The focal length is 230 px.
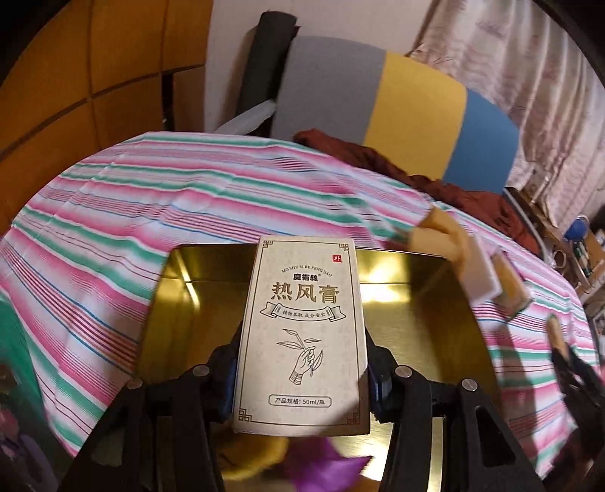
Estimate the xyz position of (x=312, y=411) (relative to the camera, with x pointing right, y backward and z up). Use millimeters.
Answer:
(5, -76, -55)

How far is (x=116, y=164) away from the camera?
34.4 cm

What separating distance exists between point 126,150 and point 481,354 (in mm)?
719

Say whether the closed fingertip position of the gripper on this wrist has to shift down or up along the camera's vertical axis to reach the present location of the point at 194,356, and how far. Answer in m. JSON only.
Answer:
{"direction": "down", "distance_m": 0.041}

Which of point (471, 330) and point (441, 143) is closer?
point (471, 330)

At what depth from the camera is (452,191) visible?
0.416 m

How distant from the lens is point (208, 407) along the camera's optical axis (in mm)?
64

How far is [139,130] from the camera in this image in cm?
63.2

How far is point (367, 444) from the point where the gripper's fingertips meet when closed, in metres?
0.120

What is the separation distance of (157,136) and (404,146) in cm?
85.5

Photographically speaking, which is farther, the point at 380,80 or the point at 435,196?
the point at 380,80

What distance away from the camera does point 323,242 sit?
0.130 metres

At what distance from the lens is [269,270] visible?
0.119m

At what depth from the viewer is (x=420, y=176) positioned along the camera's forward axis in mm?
449

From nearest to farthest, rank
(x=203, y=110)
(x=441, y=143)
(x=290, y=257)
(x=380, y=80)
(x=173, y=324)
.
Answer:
(x=290, y=257) < (x=173, y=324) < (x=380, y=80) < (x=441, y=143) < (x=203, y=110)

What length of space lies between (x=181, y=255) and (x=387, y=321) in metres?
0.202

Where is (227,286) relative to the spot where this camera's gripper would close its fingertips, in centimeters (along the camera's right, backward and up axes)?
(-6.9, -8.5, 1.4)

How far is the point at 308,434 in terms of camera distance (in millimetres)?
71

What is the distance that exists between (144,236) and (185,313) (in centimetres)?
12.7

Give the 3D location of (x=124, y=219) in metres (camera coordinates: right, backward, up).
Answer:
(-0.245, -0.253, 0.064)

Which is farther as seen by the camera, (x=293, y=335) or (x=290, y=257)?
(x=290, y=257)

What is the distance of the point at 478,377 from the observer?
15.1cm

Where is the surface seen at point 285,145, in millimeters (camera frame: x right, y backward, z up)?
(-29, -407, 230)

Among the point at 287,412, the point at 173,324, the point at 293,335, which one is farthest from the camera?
the point at 173,324

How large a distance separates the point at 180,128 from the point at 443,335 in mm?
1237

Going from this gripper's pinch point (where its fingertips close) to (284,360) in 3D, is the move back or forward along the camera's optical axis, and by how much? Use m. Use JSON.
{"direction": "back", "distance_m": 0.041}

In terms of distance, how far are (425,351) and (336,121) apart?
2.824 feet
